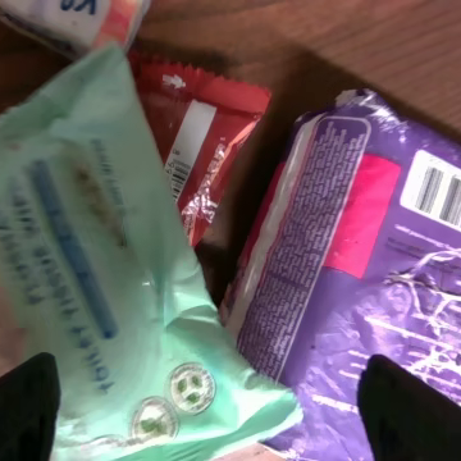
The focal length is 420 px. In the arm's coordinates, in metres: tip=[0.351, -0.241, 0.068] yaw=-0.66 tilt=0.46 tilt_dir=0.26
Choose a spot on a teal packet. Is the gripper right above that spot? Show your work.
Teal packet: at (42, 205)
Spot straight below the gripper: (181, 345)
Offset right in the picture ~ -0.035 m
Offset up in the picture ~ 0.039 m
Picture right, in the arm's axes = (cos(yaw), sin(yaw)) = (cos(-0.66), sin(-0.66)) = (0.790, -0.613)
Picture up, in the arm's axes = (-sin(yaw), cos(yaw)) = (0.613, 0.790)
Move = offset right * picture right + offset up * picture up = -0.035 * (0.790, -0.613) + 0.039 * (0.613, 0.790) = (-0.004, 0.052) m
Target = tip + move = (0.351, -0.241) + (-0.004, 0.052) = (0.347, -0.189) m
Length of the move = sqrt((-0.004)**2 + 0.052**2) = 0.052 m
Lined up (within 0.02 m)? 0.052 >= 0.02, so no
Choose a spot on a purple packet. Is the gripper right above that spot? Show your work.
Purple packet: at (421, 261)
Spot straight below the gripper: (181, 345)
Offset right in the picture ~ 0.076 m
Offset up in the picture ~ 0.021 m
Picture right, in the arm's axes = (cos(yaw), sin(yaw)) = (cos(-0.66), sin(-0.66)) = (0.790, -0.613)
Picture up, in the arm's axes = (-sin(yaw), cos(yaw)) = (0.613, 0.790)
Move = offset right * picture right + offset up * picture up = 0.076 * (0.790, -0.613) + 0.021 * (0.613, 0.790) = (0.073, -0.030) m
Target = tip + move = (0.351, -0.241) + (0.073, -0.030) = (0.424, -0.271) m
Length of the move = sqrt(0.073**2 + (-0.030)**2) = 0.079 m
Lined up (within 0.02 m)? 0.079 >= 0.02, so no
